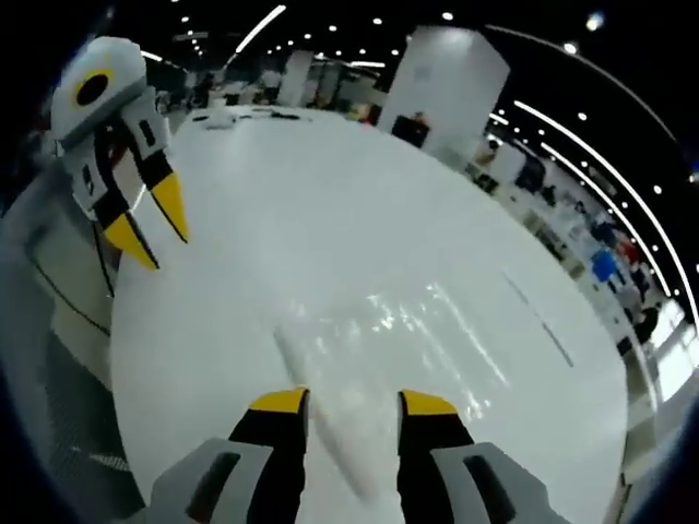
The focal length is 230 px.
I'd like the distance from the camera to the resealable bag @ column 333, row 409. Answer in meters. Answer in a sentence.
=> The camera sees the resealable bag @ column 333, row 409 at a depth of 0.156 m.
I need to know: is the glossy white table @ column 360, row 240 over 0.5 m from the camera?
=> no
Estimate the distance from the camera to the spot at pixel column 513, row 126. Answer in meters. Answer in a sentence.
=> The spot at pixel column 513, row 126 sits 2.866 m from the camera.
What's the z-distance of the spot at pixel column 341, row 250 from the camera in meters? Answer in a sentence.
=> The depth at the spot at pixel column 341, row 250 is 0.287 m.
